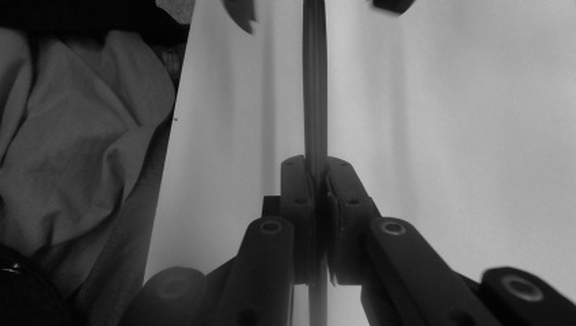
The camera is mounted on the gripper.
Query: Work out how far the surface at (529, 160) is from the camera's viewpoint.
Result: 17.6 cm
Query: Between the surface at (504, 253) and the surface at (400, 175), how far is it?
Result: 7.0 cm
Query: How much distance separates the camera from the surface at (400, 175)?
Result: 17.8 cm
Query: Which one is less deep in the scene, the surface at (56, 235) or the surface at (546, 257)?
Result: the surface at (546, 257)
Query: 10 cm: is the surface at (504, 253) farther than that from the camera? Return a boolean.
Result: true
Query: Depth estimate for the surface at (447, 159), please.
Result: 17.9 cm
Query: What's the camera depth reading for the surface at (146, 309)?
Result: 5.0 cm
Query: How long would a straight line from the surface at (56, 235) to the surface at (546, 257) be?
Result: 32.5 cm
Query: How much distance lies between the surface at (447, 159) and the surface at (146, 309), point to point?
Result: 17.9 cm
